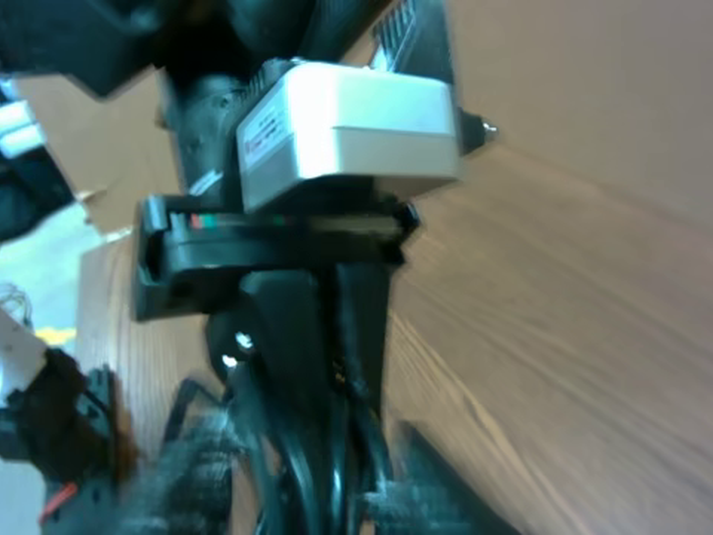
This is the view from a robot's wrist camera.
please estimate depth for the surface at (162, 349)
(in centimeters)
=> It's 63.2 cm away.
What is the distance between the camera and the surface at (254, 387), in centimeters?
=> That's 14.5 cm.
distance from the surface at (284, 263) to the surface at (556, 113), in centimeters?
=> It's about 75.2 cm.
